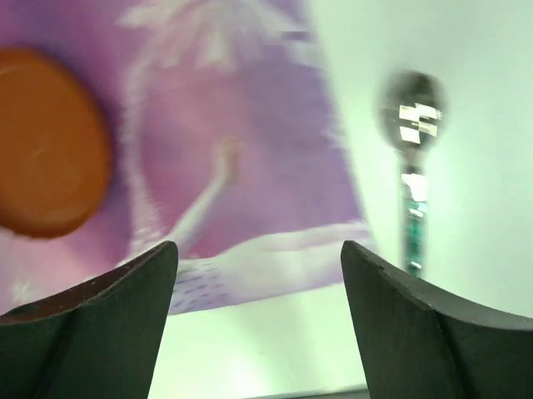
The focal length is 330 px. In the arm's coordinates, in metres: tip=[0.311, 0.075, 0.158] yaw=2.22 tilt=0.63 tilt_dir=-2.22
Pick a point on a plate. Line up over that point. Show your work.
Plate: pixel (46, 141)
Where the gripper would land: (290, 183)
Error right in the picture ≈ -0.234 m
Error up in the picture ≈ 0.029 m
Picture right, in the arm's axes = (cos(yaw), sin(yaw)) = (cos(2.22), sin(2.22)) = (-0.605, 0.797)
Picture up, in the arm's axes = (-sin(yaw), cos(yaw)) = (-0.797, -0.605)
Move = error right × picture right + error up × picture up = -0.234 × (-0.605, 0.797) + 0.029 × (-0.797, -0.605) = (0.118, -0.204) m
New position = tip + move = (0.311, 0.075) + (0.118, -0.204) = (0.429, -0.129) m
Distance to move = √(0.118² + (-0.204)²) = 0.236 m
Lined up already (within 0.02 m)? 0.236 ≥ 0.02, so no
